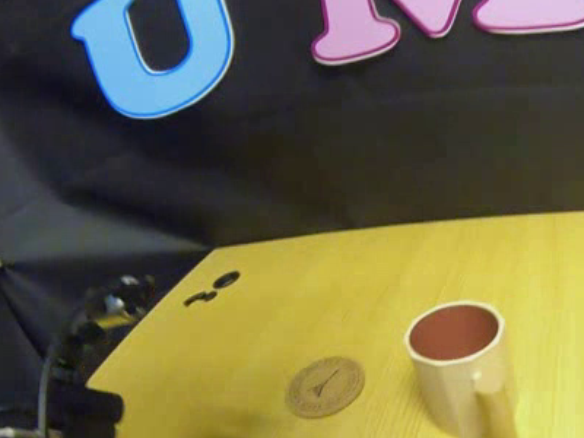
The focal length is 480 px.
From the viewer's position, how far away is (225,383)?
21.28 inches

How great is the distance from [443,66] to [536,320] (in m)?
0.370

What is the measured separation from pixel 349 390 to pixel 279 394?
8.7 cm

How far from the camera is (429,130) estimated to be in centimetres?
60.8

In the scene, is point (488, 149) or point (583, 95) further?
point (488, 149)

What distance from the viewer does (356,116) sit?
0.640m

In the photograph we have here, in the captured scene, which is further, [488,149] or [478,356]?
[488,149]

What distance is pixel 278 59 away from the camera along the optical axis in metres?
0.635

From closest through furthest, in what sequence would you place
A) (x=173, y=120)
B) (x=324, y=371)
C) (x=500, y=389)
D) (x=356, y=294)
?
(x=500, y=389), (x=324, y=371), (x=356, y=294), (x=173, y=120)

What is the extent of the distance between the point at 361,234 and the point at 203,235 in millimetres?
330

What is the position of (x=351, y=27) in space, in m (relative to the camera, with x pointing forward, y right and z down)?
(0.568, 0.047, -0.281)

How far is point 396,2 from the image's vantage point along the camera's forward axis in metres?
0.527

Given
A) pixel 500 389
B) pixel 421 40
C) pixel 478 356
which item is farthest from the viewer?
pixel 421 40

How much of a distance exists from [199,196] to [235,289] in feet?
0.687

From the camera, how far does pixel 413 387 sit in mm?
403

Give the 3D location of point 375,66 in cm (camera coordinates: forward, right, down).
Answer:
(58.7, 8.9, -22.6)

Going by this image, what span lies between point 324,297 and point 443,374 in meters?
0.347

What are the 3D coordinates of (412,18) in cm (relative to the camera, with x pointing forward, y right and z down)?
(53.1, 11.5, -28.7)

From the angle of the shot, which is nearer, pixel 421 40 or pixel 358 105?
pixel 421 40

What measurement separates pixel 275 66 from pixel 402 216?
32.7 cm

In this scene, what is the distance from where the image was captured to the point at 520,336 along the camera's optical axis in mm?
403

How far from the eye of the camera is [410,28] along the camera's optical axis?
53.9 cm

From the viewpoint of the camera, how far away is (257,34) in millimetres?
625
